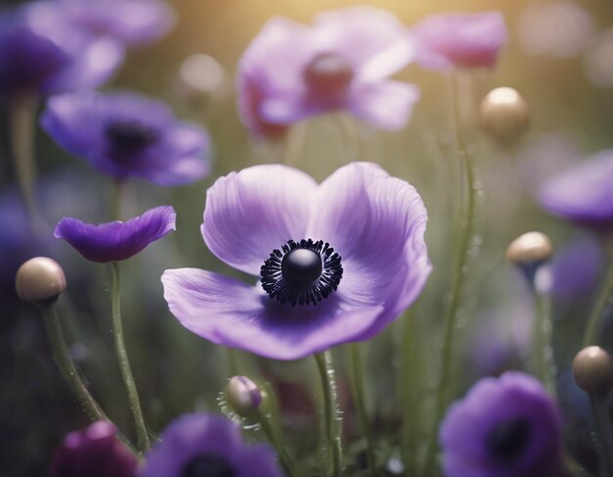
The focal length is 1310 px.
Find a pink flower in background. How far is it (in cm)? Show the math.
Pixel: (327, 71)
Opposite edges: (237, 85), (413, 54)
Apparent span = √((413 − 237)² + (85 − 54)²) = 179 px
Real span ≈ 6.1 cm
Distance from the camera = focal length × real span / apparent span = 1310 × 6.1 / 179 = 44.6 cm
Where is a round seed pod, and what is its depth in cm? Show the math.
Pixel: (504, 116)
Opposite edges: (500, 87), (508, 145)
Apparent span = √((508 − 500)² + (145 − 87)²) = 59 px
Real span ≈ 1.7 cm
Distance from the camera = focal length × real span / apparent span = 1310 × 1.7 / 59 = 37.7 cm
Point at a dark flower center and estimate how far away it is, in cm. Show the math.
Pixel: (302, 272)
Opposite edges: (261, 281), (340, 263)
Apparent span = √((340 − 261)² + (281 − 263)²) = 81 px
Real span ≈ 2.2 cm
Distance from the camera = focal length × real span / apparent span = 1310 × 2.2 / 81 = 35.6 cm
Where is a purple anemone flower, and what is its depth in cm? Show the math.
Pixel: (305, 259)
Opposite edges: (165, 298), (424, 225)
Apparent span = √((424 − 165)² + (298 − 225)²) = 269 px
Real span ≈ 7.2 cm
Distance from the camera = focal length × real span / apparent span = 1310 × 7.2 / 269 = 35.1 cm
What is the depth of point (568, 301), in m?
0.553
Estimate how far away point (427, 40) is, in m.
0.408
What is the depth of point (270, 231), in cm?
36.7
